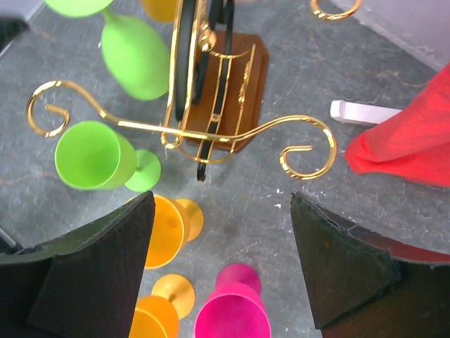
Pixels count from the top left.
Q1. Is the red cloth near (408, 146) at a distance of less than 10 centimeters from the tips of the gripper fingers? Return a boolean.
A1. false

